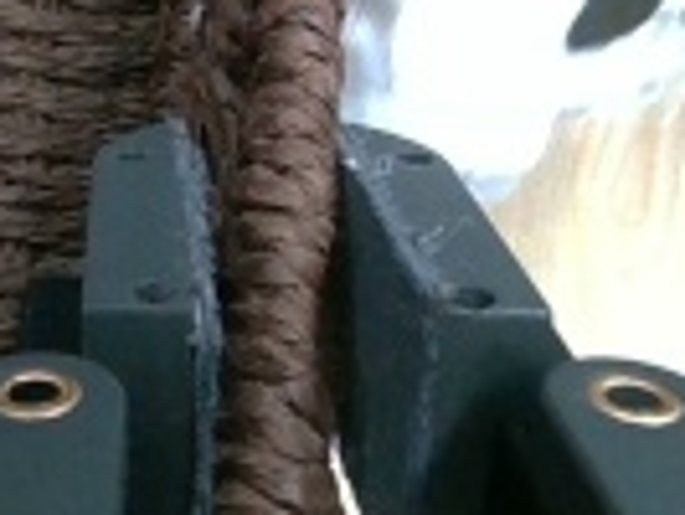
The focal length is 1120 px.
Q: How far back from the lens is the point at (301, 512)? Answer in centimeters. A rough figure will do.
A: 8 centimeters.
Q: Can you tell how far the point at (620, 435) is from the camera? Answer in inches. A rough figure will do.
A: About 3 inches from the camera.
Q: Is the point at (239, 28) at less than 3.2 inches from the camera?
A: No.
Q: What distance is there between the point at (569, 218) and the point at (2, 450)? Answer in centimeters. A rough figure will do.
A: Estimated: 22 centimeters.
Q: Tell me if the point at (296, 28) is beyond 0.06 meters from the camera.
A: Yes.
